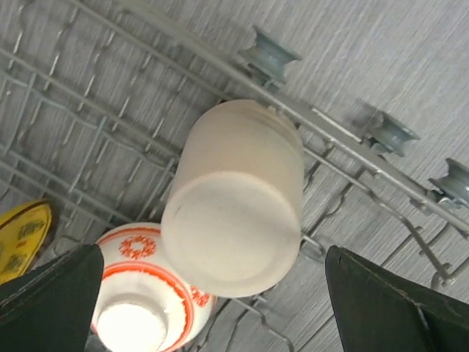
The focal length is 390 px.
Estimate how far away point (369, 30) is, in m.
0.25
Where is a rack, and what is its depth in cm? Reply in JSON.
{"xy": [18, 117], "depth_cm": 29.7}
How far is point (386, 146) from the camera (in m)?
0.24
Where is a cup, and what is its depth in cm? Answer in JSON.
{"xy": [151, 312], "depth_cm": 26.5}
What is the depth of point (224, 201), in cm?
16.0
